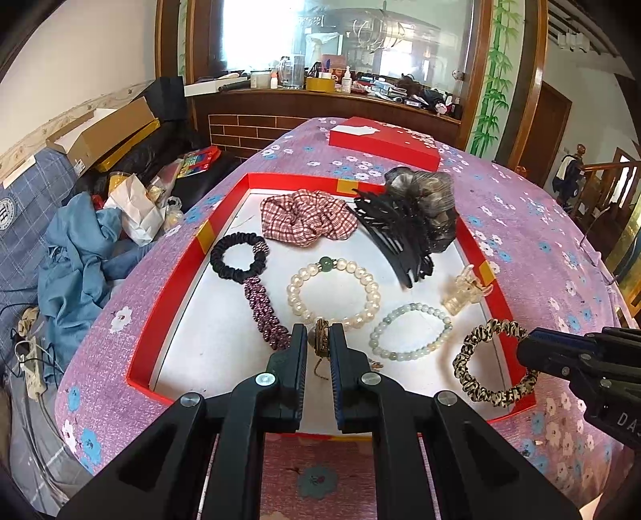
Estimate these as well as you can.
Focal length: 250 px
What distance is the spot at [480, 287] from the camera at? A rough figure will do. Roughly 175 millimeters.
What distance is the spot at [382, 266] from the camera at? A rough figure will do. Roughly 216 millimeters.
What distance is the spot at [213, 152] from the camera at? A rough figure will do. Roughly 884 millimeters.
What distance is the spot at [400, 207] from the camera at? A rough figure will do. Roughly 222 millimeters.
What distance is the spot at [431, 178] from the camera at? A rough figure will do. Roughly 203 millimeters.
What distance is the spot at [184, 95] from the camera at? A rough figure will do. Roughly 846 millimeters.
